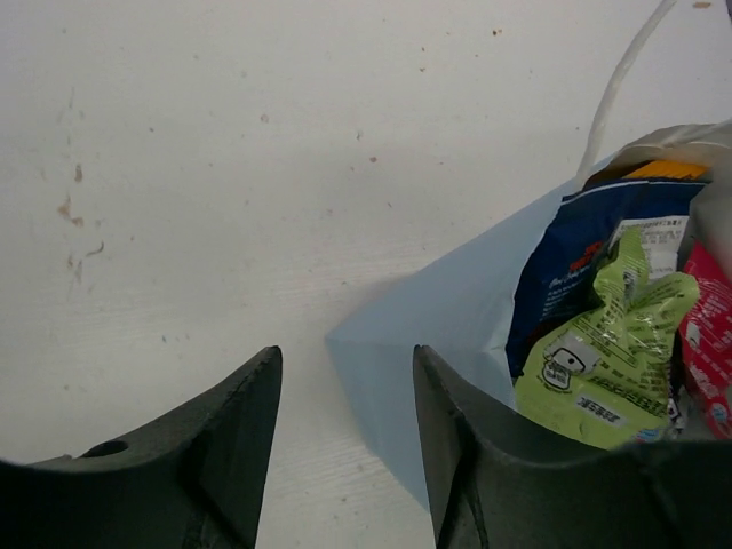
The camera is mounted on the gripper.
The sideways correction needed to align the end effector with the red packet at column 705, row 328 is 17.9 cm to the right.
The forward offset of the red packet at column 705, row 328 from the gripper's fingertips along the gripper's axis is 5.0 cm.
